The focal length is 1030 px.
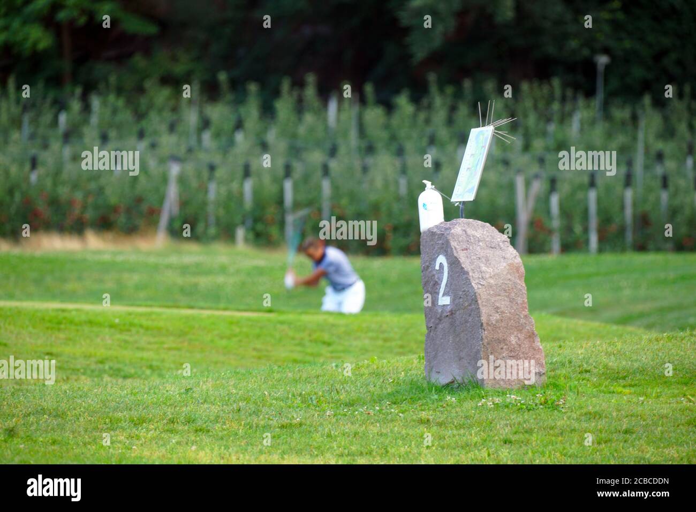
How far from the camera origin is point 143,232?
27.2m

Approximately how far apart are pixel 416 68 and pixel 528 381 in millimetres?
33086

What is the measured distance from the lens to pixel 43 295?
20031 millimetres

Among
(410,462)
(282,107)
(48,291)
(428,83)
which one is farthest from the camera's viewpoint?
(428,83)

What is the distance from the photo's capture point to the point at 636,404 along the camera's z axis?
29.1ft

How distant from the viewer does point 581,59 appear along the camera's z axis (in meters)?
39.9

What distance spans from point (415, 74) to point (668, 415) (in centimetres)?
3382

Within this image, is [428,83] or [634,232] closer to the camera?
[634,232]

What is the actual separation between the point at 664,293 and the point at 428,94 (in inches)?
868

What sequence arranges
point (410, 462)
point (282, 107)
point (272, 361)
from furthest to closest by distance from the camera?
point (282, 107) → point (272, 361) → point (410, 462)

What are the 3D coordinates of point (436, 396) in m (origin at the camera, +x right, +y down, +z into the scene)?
(0.80, 1.26, 9.25)

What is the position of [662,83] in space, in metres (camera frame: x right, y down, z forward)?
(12.23, -6.69, 39.94)

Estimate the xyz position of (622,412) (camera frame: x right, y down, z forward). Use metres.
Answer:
(2.30, 1.31, 8.60)

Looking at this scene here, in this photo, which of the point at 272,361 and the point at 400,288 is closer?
the point at 272,361

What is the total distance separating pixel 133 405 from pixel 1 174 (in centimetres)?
1892

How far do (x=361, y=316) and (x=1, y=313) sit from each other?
18.2 ft

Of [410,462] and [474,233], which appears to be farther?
[474,233]

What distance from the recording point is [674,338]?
11391 millimetres

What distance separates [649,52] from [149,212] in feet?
71.5

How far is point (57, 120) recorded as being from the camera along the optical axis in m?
36.1

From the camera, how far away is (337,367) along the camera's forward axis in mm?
11266

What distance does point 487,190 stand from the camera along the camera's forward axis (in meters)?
27.5

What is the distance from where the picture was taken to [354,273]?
1838 centimetres
